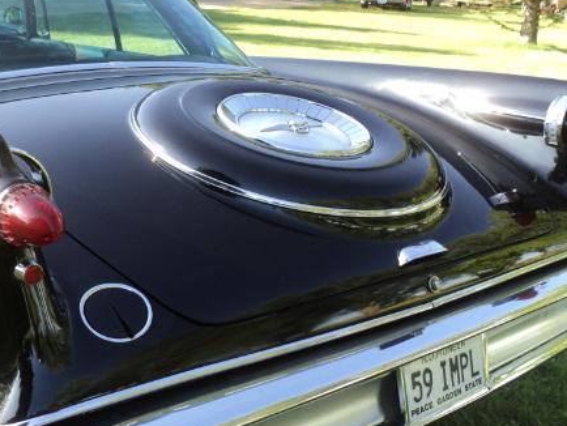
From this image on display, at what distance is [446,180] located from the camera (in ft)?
7.00

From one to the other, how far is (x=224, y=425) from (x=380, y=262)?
0.54 meters

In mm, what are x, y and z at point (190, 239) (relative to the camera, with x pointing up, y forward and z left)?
(-56, 1633, 194)

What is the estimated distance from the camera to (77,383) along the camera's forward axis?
1.36m

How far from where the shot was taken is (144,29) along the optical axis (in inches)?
117

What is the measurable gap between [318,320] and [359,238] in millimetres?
241

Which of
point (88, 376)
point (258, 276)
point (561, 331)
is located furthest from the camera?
point (561, 331)

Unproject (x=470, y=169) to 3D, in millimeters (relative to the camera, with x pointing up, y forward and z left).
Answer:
(127, 2314, -541)

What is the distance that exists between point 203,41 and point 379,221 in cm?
143

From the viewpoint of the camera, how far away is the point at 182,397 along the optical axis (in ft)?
4.72

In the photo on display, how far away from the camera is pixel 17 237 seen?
1315mm

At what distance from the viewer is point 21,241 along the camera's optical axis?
1320 millimetres

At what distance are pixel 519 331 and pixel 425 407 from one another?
47 centimetres

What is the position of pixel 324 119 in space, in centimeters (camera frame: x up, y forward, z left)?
(25, 215, -11)

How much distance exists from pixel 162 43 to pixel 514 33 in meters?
20.2

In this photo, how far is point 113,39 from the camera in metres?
2.99

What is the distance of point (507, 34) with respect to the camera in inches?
825

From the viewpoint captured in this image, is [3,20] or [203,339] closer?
[203,339]

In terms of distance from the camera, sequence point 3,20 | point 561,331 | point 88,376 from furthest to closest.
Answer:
1. point 3,20
2. point 561,331
3. point 88,376

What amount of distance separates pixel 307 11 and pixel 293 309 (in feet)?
86.8

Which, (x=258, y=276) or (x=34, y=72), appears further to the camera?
(x=34, y=72)

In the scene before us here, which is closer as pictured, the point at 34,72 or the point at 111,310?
the point at 111,310

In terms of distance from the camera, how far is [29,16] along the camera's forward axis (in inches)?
108
